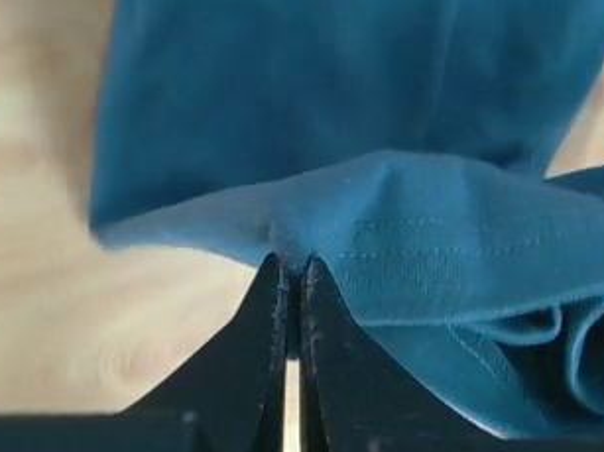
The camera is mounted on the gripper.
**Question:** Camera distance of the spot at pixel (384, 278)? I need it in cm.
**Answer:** Close to 16.3 centimeters.

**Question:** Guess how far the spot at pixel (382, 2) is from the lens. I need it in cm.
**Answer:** That's 27.0 centimeters.

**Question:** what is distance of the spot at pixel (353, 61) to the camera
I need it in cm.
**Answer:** It's roughly 27.6 centimeters from the lens.

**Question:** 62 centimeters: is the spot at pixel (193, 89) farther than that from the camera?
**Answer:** No.

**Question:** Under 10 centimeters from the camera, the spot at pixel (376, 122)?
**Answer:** No.

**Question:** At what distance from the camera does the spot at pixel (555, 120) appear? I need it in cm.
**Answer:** Close to 32.6 centimeters.

